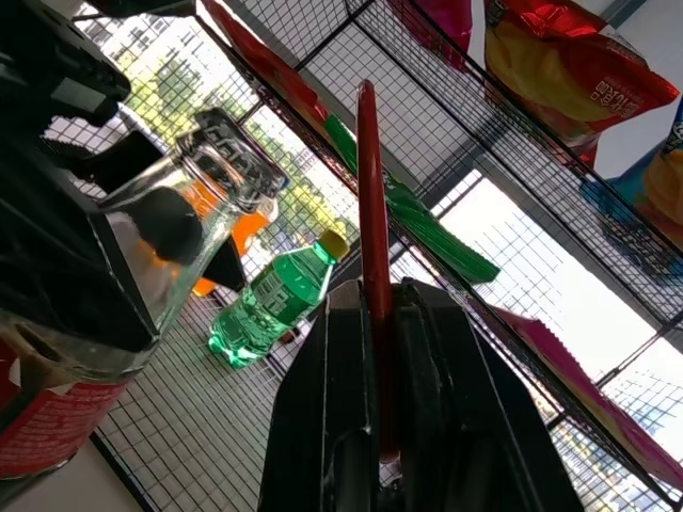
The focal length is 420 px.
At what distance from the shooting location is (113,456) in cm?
20.9

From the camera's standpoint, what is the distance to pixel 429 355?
0.068m

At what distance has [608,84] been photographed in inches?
10.34

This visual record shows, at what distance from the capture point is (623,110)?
264 mm

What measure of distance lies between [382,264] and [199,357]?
1.065 ft

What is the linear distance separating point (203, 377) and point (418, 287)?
310mm

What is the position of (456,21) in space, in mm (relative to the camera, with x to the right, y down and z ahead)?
(107, -213, 376)

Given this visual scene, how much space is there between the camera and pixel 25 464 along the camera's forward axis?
120mm

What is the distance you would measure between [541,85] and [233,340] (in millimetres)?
336

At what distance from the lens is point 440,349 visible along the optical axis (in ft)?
0.221

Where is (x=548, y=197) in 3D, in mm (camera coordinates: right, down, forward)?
(225, -63, 446)

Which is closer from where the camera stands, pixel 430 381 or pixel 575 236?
pixel 430 381

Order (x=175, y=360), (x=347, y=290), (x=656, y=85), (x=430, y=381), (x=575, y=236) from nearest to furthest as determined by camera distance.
1. (x=430, y=381)
2. (x=347, y=290)
3. (x=656, y=85)
4. (x=175, y=360)
5. (x=575, y=236)

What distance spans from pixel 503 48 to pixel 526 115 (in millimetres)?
61

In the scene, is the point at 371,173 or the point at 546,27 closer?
the point at 371,173

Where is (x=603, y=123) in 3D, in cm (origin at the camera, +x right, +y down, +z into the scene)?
(17.9, -9.0, 28.0)

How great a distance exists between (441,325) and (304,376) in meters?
0.025

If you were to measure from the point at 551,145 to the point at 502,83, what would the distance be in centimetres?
6.7

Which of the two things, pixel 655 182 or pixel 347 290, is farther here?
pixel 655 182

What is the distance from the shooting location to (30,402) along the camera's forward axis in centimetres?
10.7

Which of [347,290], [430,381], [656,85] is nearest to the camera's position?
[430,381]

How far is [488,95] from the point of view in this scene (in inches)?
14.46

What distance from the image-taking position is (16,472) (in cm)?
12.1
